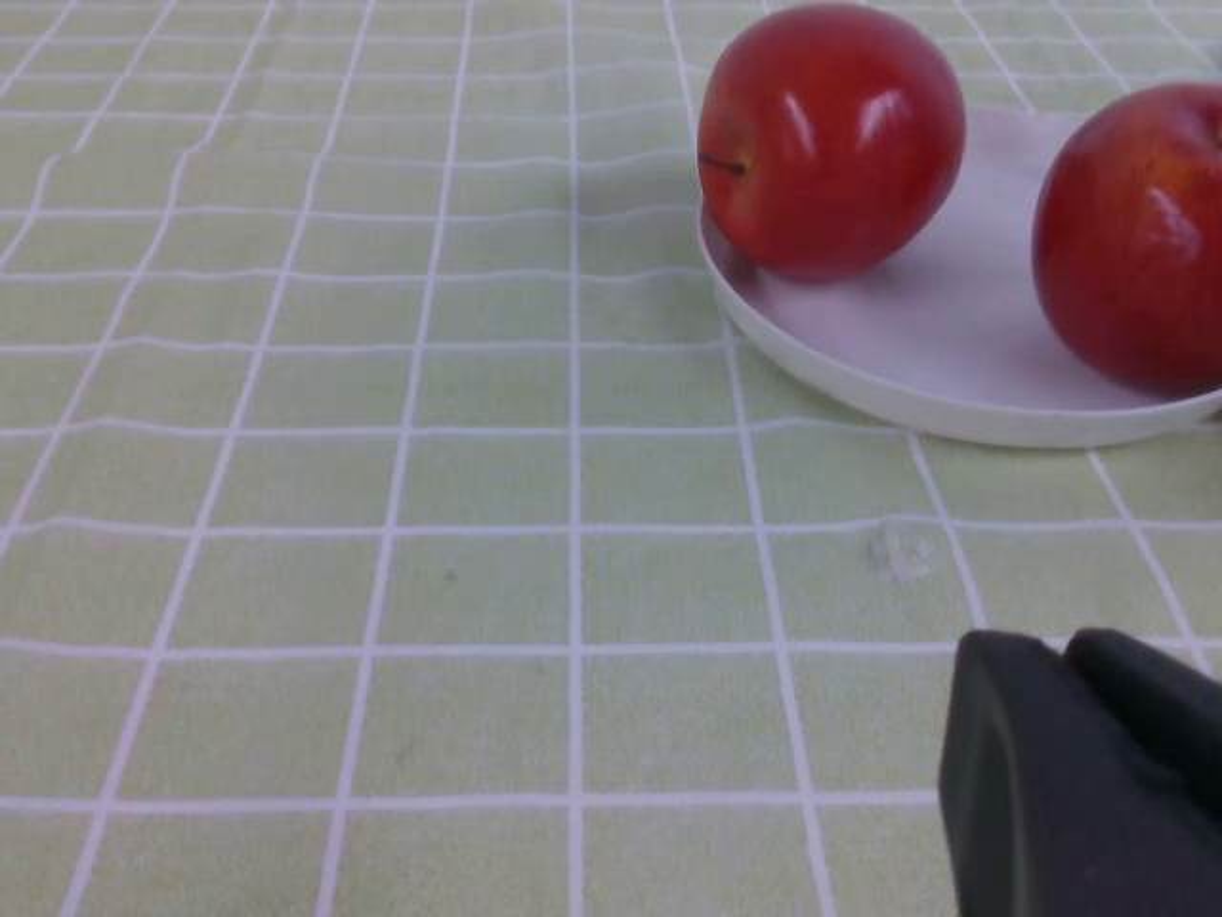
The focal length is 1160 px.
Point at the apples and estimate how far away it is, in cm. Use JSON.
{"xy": [831, 136], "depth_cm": 32.7}
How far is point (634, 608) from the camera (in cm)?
27.7
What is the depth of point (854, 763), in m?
0.246
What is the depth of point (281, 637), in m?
0.269
